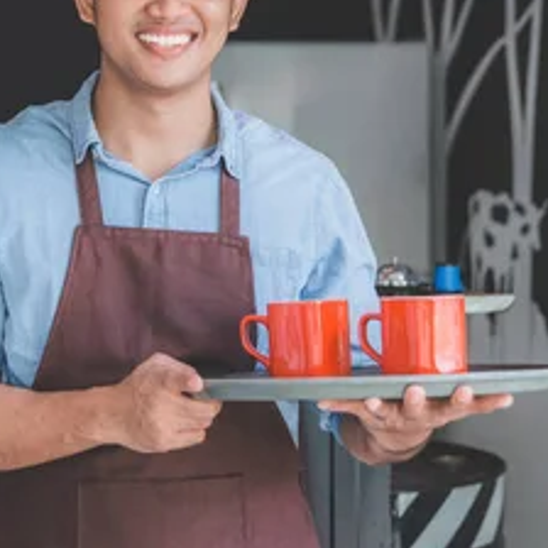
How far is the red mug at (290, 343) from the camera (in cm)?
180.0
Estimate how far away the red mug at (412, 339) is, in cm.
179.0
